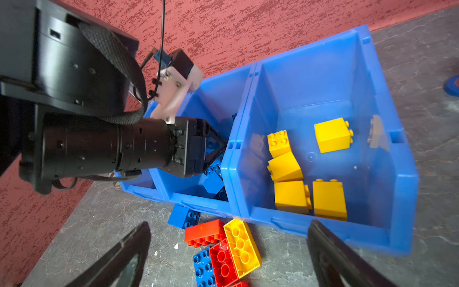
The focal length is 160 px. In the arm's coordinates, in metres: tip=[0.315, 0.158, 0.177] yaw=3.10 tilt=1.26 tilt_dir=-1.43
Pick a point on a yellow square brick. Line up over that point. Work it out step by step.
Yellow square brick: pixel (284, 168)
Where the gripper would land: (291, 269)
Offset right in the picture ≈ 0.027 m (measured parallel to the ground, though from here the point appears left of the landing spot)
Offset up in the picture ≈ 0.107 m
Picture right, in the arm's axes = (cos(yaw), sin(yaw)) = (cos(3.10), sin(3.10)) = (-0.999, 0.042)
Picture up, in the arm's axes = (-sin(yaw), cos(yaw)) = (-0.042, -0.999)
Move = offset right × picture right + offset up × picture up = 0.027 × (-0.999, 0.042) + 0.107 × (-0.042, -0.999) = (-0.031, -0.106) m
New position = tip + move = (0.315, 0.158) + (-0.031, -0.106) = (0.284, 0.052) m
Length of the move = √((-0.031)² + (-0.106)²) = 0.110 m
Lined up before the move (within 0.02 m)? 0.110 ≥ 0.02, so no
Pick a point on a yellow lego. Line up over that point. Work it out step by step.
Yellow lego: pixel (333, 135)
Where the gripper would land: (291, 269)
Offset right in the picture ≈ 0.103 m
Offset up in the picture ≈ 0.136 m
Picture right, in the arm's axes = (cos(yaw), sin(yaw)) = (cos(3.10), sin(3.10)) = (-0.999, 0.042)
Picture up, in the arm's axes = (-sin(yaw), cos(yaw)) = (-0.042, -0.999)
Move = offset right × picture right + offset up × picture up = 0.103 × (-0.999, 0.042) + 0.136 × (-0.042, -0.999) = (-0.109, -0.132) m
New position = tip + move = (0.315, 0.158) + (-0.109, -0.132) = (0.206, 0.026) m
Length of the move = √((-0.109)² + (-0.132)²) = 0.171 m
Lined up before the move (within 0.02 m)? 0.171 ≥ 0.02, so no
